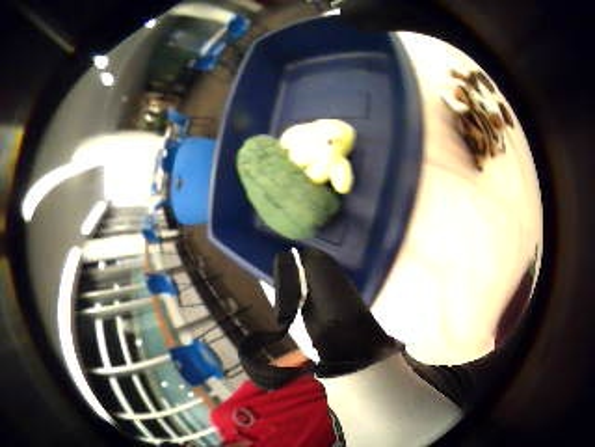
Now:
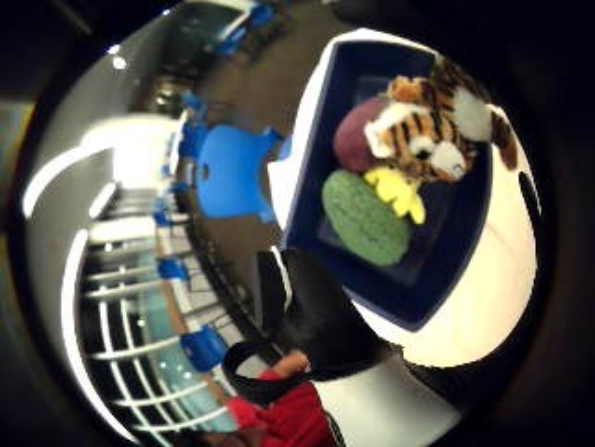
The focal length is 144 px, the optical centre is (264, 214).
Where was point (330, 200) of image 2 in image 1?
[242, 173]
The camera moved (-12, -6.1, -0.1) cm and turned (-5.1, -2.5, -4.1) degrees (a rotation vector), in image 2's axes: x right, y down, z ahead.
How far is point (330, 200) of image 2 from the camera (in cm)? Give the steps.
In image 1: (242, 173)
Lens distortion: small
Corrected for the turn = (242, 173) rotated by (5.1, 2.5, 4.1) degrees = (251, 158)
Parallax in x = 251 - 330 = -79 px
Pixels from centre = 251 - 264 = -13 px
Depth = (focal length × move right - pixels from centre × move ahead) / parallax = (144 × (-12) - (-13) × (-0.1)) / (-79) = (-1728 - 1.3) / (-79) = -1729.3 / (-79) = 21.9 cm
